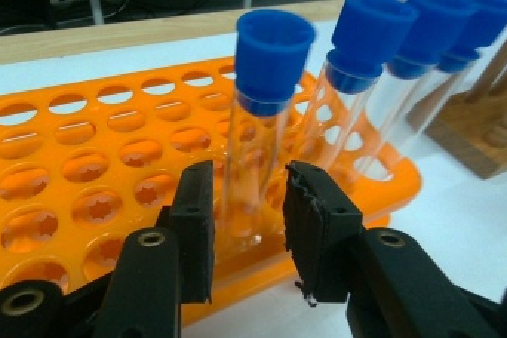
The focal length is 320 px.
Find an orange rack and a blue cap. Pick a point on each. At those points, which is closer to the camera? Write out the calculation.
Orange rack: pixel (45, 166), depth ~ 12.8 cm
Blue cap: pixel (276, 33), depth ~ 6.8 cm
Compare the depths: 6.8 < 12.8
Closer to the camera: blue cap
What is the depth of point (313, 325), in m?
0.141
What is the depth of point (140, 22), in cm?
36.8
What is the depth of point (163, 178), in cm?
13.0
